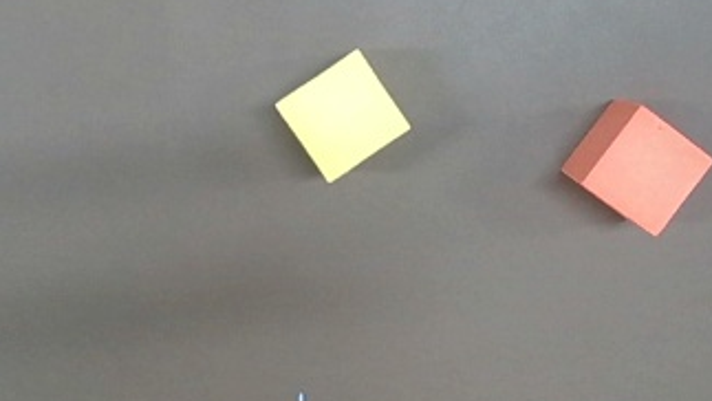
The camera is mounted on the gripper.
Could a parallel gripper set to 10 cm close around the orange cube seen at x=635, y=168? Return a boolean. True
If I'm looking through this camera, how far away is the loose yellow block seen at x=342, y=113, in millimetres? About 529 mm.
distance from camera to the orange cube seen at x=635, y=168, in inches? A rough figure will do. About 21 in.
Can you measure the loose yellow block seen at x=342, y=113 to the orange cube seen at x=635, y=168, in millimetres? About 188 mm.
